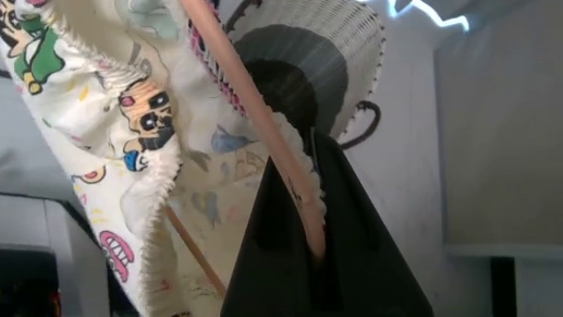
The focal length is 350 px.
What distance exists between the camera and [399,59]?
4.437 feet

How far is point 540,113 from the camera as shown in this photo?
3.416 ft

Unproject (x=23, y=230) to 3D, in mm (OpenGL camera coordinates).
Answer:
(-498, -139, -662)

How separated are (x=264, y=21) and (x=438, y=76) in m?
0.915

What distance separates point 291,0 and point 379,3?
0.761m

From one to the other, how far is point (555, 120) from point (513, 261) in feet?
1.602

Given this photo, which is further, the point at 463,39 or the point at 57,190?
the point at 463,39

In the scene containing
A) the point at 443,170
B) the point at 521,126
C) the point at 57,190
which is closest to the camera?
the point at 57,190

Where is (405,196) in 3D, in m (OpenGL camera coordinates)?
(0.434, -0.132, -1.241)

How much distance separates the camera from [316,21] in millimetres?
862

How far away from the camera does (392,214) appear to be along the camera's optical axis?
1208 millimetres

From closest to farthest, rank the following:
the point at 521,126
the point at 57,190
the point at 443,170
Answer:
the point at 57,190 < the point at 521,126 < the point at 443,170

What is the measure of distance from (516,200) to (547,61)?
431mm

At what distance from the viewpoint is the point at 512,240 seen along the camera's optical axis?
1.048 m

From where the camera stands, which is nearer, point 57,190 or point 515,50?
point 57,190

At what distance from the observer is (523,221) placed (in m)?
1.027

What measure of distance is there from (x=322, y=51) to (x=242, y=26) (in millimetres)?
280

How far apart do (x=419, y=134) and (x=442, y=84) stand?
256mm

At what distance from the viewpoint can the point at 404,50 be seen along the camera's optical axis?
1.368 m

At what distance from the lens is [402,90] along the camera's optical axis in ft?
4.364

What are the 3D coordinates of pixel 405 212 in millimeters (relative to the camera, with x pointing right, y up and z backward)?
(430, -188, -1228)

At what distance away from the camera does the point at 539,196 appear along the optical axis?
3.280 ft
